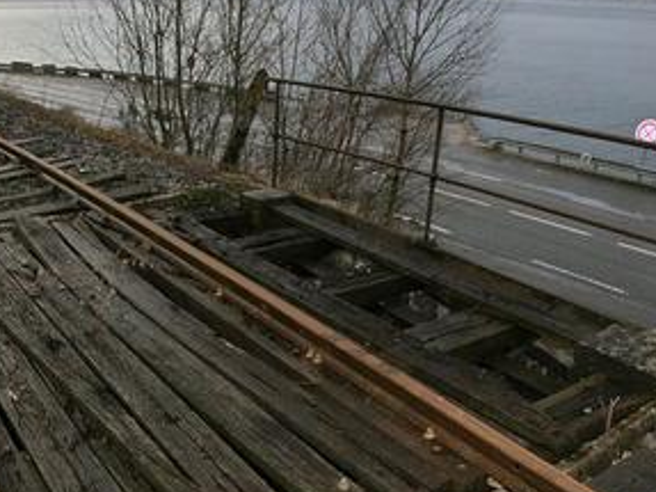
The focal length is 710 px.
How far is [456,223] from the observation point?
89.3ft

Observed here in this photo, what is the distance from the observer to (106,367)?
4.07 metres

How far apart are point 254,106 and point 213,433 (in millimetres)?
8078

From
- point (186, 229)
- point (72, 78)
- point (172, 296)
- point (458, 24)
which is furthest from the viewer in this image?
point (72, 78)

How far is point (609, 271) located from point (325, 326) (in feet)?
66.3

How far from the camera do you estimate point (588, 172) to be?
3647cm

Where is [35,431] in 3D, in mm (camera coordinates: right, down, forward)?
(-1449, 914, 3522)

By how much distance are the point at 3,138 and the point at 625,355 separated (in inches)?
355

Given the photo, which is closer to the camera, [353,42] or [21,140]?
[21,140]

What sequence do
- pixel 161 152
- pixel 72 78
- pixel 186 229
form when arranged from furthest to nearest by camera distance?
pixel 72 78
pixel 161 152
pixel 186 229

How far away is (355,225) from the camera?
6457 mm

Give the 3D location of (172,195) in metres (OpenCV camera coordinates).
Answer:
(-1.58, -0.52, 7.18)

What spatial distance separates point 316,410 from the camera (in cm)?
373

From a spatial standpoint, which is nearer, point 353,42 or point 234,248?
point 234,248

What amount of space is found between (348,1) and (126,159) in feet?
38.2

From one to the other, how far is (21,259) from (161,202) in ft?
5.72

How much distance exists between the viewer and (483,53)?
59.8ft

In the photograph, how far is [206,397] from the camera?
3.83m

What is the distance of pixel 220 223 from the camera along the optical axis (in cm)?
692

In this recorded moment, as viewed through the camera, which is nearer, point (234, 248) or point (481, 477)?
point (481, 477)

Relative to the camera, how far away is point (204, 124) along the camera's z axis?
18156 mm

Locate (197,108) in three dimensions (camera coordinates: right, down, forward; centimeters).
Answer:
(-325, -343, 1758)

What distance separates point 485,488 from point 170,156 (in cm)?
712
